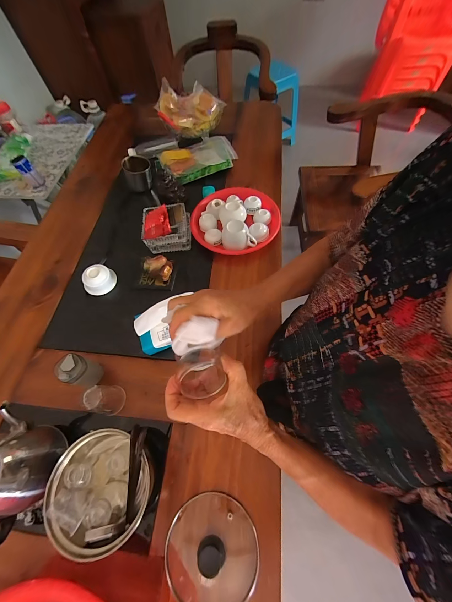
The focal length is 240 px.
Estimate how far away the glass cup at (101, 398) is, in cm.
47.8
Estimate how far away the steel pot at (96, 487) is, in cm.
40.9
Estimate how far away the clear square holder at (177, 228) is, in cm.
67.5
